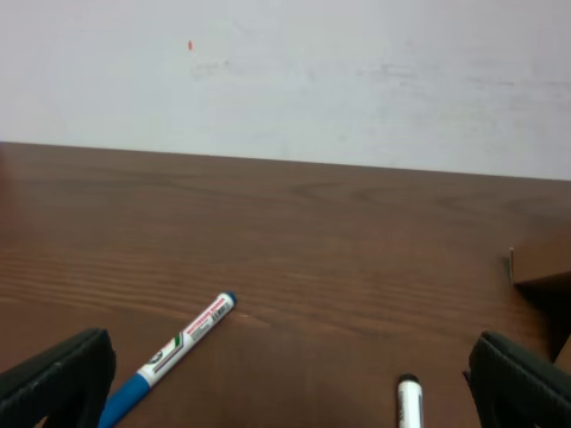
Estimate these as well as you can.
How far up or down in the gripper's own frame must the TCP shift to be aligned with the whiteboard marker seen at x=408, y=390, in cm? Down by 14.7 cm
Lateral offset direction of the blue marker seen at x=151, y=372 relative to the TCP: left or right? Left
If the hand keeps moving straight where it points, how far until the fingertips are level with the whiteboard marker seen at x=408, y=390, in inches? ~4.3 in
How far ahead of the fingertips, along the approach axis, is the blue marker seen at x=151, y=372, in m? ~0.120 m
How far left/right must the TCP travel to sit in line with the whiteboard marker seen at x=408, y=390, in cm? Right by 8.0 cm
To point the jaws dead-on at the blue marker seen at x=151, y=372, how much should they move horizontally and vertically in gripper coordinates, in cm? Left by 9.5 cm, then down by 14.4 cm
